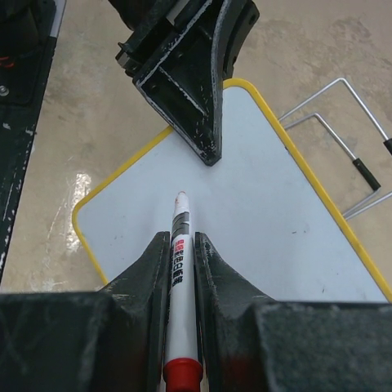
- Which has the larger distance to the camera, the point at (354, 69) or the whiteboard at (277, 221)?
- the point at (354, 69)
- Give the depth of the point at (19, 163) relative to the camera. [centimetres] No need to be exact. Say it as you would aloud.
- thirty-nine centimetres
- Tell me how far into the scene the point at (149, 50) sits, measured from the camera. [centimetres] No need to be exact. Say it as you would aloud.
- twenty-four centimetres
- I'm trying to figure out if the point at (161, 295) or the marker at (181, 236) is closer to the camera. Which?
- the point at (161, 295)
